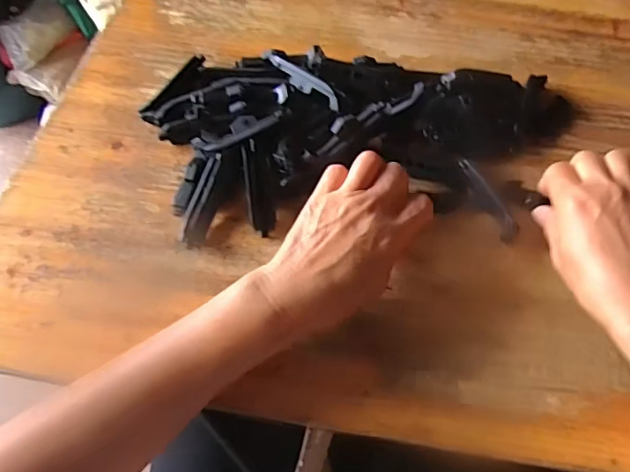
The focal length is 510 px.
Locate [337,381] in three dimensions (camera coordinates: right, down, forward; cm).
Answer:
(1.6, 9.1, 32.7)

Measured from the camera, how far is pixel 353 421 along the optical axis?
319mm

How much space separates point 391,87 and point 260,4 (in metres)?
0.173

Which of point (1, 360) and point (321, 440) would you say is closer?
point (1, 360)

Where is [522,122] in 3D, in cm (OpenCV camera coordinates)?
(16.8, -9.1, 38.3)

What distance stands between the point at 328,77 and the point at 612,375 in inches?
11.82

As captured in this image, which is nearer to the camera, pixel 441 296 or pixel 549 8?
pixel 441 296

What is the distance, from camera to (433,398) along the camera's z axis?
1.036 feet

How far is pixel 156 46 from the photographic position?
1.547 feet

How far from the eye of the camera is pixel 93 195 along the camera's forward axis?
0.408 metres

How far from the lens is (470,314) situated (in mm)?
337

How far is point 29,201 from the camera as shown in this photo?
0.405 meters

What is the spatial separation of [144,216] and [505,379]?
0.277 meters

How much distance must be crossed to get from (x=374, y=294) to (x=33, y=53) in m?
1.162

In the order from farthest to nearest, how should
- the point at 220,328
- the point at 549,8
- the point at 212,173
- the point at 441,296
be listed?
the point at 549,8 → the point at 212,173 → the point at 441,296 → the point at 220,328

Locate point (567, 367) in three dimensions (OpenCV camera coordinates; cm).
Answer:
(16.4, 8.5, 31.5)

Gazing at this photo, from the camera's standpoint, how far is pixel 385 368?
0.327m

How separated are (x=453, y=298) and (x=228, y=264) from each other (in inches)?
6.21

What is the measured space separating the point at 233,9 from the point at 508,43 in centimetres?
26.3

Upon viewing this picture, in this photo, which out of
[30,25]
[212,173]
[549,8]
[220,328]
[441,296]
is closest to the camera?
[220,328]

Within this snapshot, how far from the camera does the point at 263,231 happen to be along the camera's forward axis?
14.61 inches

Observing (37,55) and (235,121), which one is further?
(37,55)

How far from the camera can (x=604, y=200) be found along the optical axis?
0.280 metres
